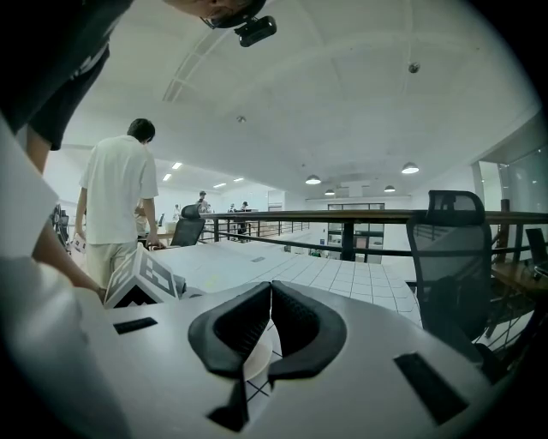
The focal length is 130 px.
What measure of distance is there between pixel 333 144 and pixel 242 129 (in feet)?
8.693

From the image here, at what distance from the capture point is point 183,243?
1.201m

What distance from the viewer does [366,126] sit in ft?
8.160

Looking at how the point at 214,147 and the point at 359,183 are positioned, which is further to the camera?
the point at 359,183

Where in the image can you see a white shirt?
[116, 201]

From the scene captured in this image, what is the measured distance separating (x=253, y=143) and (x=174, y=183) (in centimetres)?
419.1

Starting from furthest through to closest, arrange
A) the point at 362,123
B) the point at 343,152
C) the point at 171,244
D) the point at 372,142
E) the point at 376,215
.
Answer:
the point at 343,152 → the point at 372,142 → the point at 362,123 → the point at 171,244 → the point at 376,215

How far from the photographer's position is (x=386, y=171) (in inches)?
162.24

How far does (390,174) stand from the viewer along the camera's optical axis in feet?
13.027

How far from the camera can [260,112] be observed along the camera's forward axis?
2501mm

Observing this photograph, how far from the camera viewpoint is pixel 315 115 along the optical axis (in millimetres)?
2500

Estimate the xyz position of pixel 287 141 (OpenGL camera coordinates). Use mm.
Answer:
(375, 2208, -3457)

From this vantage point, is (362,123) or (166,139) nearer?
(166,139)

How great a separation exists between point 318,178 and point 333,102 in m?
2.164

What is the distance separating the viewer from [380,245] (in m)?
5.100

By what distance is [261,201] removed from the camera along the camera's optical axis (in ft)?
16.898

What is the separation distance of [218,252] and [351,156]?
483.3cm

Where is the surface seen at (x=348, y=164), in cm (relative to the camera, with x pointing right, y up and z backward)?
(274.4, 196.1, -426.4)
